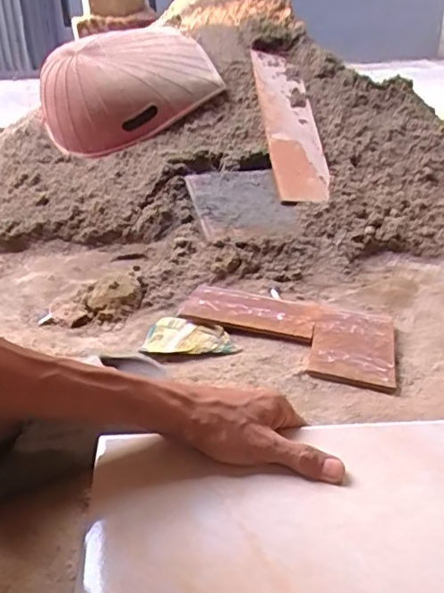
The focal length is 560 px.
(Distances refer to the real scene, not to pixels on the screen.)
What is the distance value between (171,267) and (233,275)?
104 mm

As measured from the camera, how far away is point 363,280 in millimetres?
946

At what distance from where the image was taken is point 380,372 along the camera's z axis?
0.711 meters

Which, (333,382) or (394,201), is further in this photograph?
(394,201)

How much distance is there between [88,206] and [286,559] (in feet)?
2.743

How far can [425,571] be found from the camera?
37.9 cm

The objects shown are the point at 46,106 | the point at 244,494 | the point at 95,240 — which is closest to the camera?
the point at 244,494

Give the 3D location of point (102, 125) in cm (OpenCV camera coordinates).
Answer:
(-25.0, -35.8, 118.3)

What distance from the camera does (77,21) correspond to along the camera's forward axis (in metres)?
2.130

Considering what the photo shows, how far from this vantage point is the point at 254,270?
92.8 centimetres

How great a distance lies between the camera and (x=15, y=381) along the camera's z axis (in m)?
0.410

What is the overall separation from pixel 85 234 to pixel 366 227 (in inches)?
20.78

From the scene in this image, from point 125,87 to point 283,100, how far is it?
1.092 ft

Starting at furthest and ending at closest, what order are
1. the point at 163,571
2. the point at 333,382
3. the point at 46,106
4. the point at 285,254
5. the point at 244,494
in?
1. the point at 46,106
2. the point at 285,254
3. the point at 333,382
4. the point at 244,494
5. the point at 163,571

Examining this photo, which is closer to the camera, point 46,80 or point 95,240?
point 95,240

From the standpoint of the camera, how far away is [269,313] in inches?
32.10

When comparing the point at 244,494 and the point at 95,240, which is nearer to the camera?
the point at 244,494

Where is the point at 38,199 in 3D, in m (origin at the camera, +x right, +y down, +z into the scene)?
(-0.365, -0.193, 1.121)

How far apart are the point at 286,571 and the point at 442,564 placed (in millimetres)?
109

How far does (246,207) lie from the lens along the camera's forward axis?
3.379 feet

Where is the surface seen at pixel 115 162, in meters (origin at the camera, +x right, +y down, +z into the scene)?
(-0.217, -0.272, 1.146)

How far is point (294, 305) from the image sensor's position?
847mm

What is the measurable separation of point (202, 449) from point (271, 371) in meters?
0.282
